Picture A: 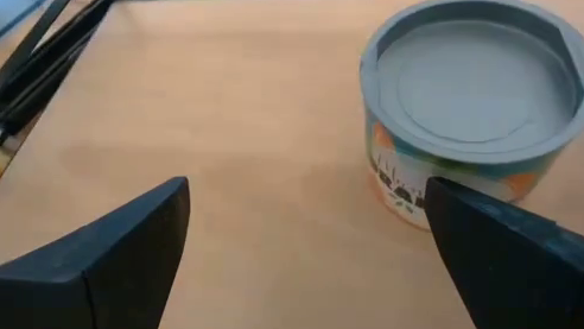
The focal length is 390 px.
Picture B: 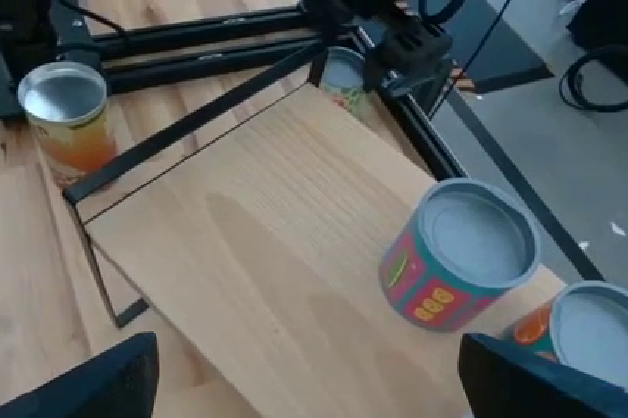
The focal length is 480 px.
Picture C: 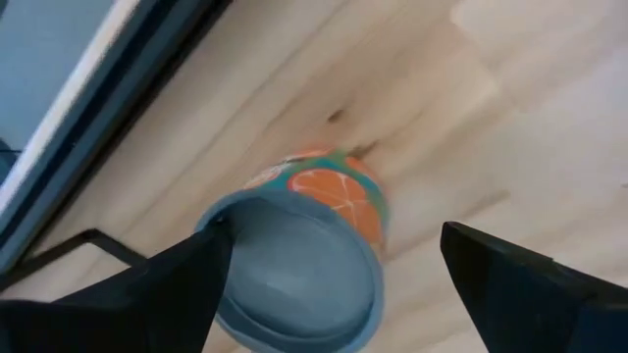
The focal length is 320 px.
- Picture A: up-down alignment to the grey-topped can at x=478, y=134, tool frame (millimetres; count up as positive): +16
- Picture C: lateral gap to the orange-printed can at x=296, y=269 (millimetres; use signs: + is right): -16
